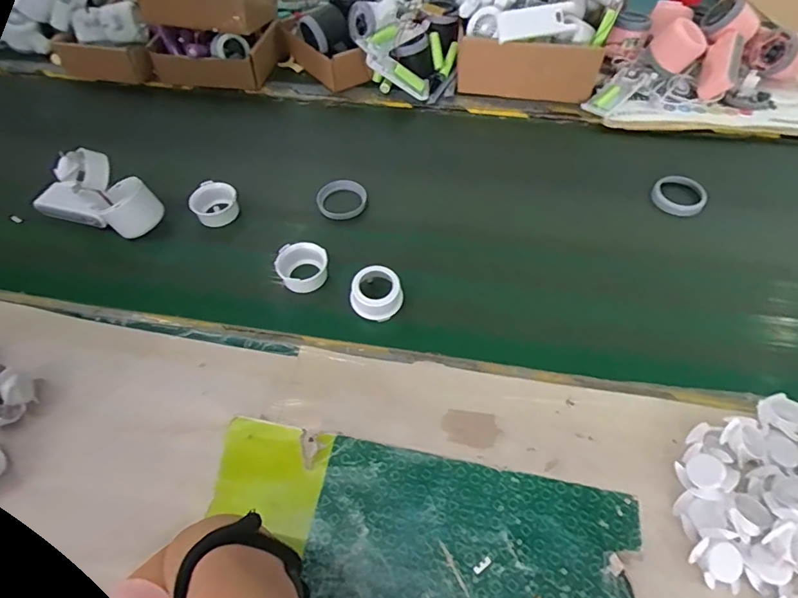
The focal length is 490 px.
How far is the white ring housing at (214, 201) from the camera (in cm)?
60.6
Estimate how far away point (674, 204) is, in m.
0.59
